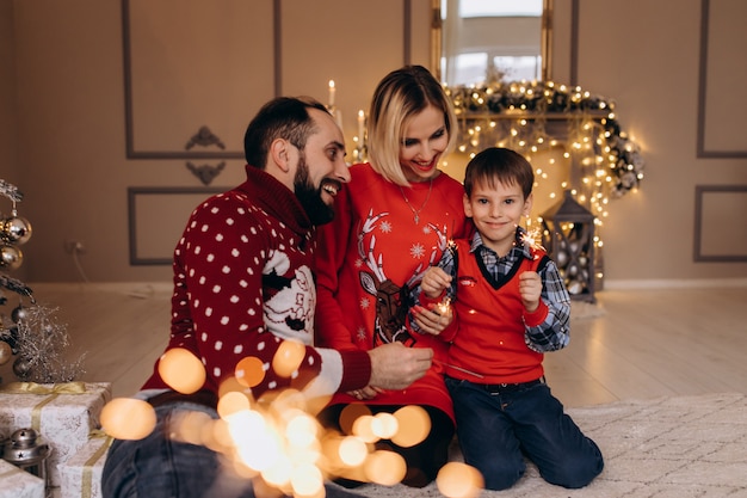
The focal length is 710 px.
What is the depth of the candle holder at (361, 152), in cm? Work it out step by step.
Edges: (363, 141), (363, 163)
True size ≈ 13.2 cm
Size in the image = 163 − 141 = 22 px
Depth = focal length × true size ÷ size in the image = 710 × 13.2 ÷ 22 = 426.0 cm
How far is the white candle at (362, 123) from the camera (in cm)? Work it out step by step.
Edges: (361, 109), (361, 141)
True size ≈ 18.7 cm
Size in the image = 141 − 109 = 32 px
Depth = focal length × true size ÷ size in the image = 710 × 18.7 ÷ 32 = 414.9 cm
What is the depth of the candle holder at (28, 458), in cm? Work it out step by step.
Edges: (0, 442), (48, 475)
True size ≈ 12.1 cm
Size in the image = √((48 − 0)² + (475 − 442)²) = 58 px
Depth = focal length × true size ÷ size in the image = 710 × 12.1 ÷ 58 = 148.1 cm
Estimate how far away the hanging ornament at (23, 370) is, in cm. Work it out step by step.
Edges: (21, 356), (21, 380)
True size ≈ 6.7 cm
Size in the image = 380 − 356 = 24 px
Depth = focal length × true size ÷ size in the image = 710 × 6.7 ÷ 24 = 198.2 cm
